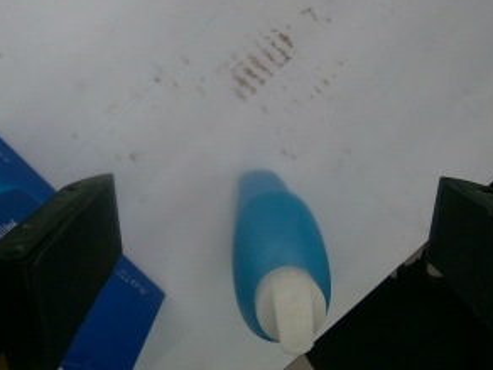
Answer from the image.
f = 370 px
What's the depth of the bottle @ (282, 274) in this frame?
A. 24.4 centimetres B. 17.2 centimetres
B. 17.2 centimetres
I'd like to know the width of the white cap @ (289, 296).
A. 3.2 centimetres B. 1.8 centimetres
A. 3.2 centimetres
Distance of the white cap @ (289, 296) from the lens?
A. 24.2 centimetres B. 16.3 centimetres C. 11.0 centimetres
B. 16.3 centimetres
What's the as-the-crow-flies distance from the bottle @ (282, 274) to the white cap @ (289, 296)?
1.2 centimetres.
